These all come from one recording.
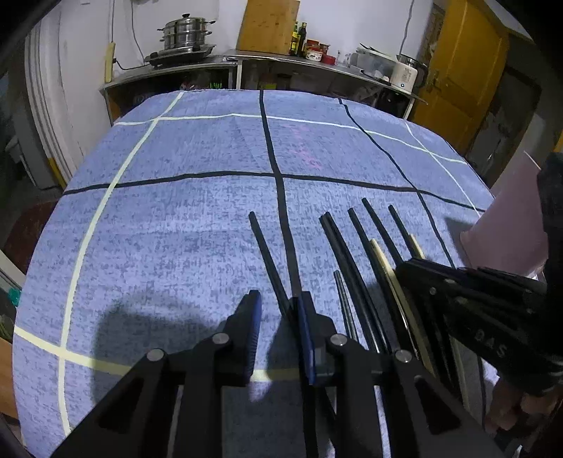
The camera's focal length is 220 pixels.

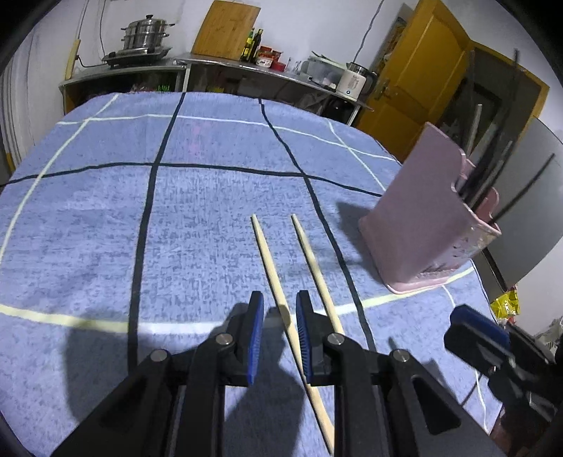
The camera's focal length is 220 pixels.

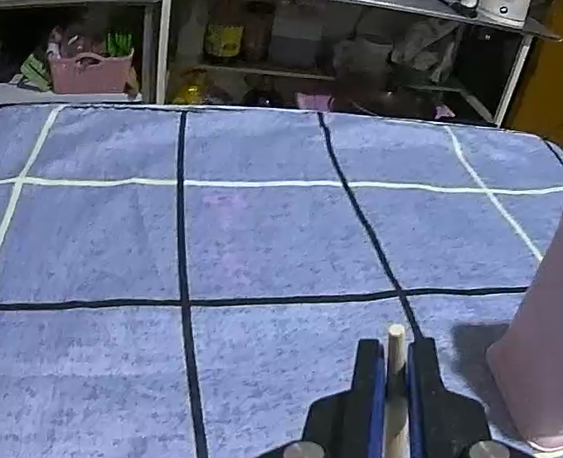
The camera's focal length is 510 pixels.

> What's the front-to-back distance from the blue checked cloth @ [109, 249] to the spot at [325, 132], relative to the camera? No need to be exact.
Depth difference is 0.18 metres.
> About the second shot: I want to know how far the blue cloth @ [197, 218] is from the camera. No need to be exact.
0.17 metres, roughly.
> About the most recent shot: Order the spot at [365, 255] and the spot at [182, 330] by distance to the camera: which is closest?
Looks like the spot at [182, 330].
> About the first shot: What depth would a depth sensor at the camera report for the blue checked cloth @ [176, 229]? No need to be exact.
The blue checked cloth @ [176, 229] sits about 0.14 metres away.
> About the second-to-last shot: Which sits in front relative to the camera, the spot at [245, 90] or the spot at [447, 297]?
The spot at [447, 297] is closer.
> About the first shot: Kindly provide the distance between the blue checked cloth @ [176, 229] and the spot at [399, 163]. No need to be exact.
~0.28 metres
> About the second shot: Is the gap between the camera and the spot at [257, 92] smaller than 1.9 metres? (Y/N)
Y
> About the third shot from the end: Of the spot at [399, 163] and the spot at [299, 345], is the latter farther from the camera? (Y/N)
N
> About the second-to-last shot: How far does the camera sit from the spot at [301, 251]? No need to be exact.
About 0.18 metres.
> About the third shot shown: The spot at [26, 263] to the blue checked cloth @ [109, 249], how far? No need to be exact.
Just about 0.07 metres.
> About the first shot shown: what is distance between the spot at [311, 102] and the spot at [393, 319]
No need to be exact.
Around 0.38 metres.
